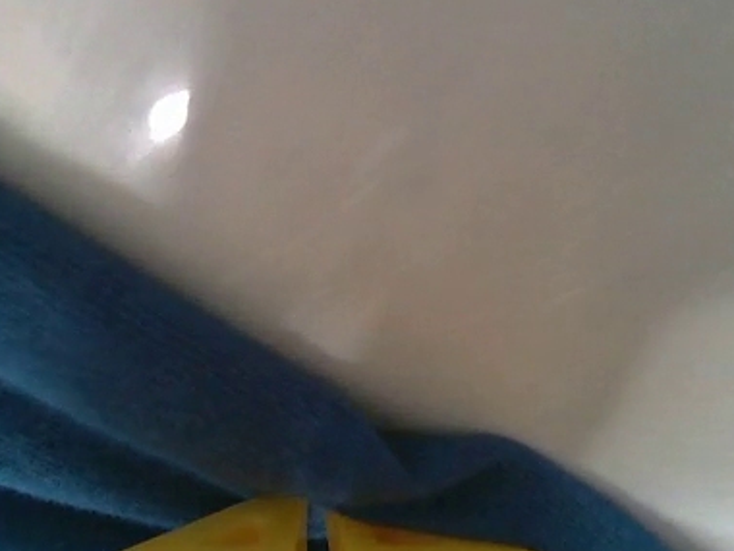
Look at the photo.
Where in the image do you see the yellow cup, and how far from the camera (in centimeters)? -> I can't tell, because I don't see any yellow cup.
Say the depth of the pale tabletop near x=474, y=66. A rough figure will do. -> 5cm
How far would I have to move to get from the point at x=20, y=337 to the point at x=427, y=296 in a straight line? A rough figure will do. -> 4cm
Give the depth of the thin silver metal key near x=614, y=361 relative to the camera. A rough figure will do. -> This image doesn't seem to have a thin silver metal key in it.
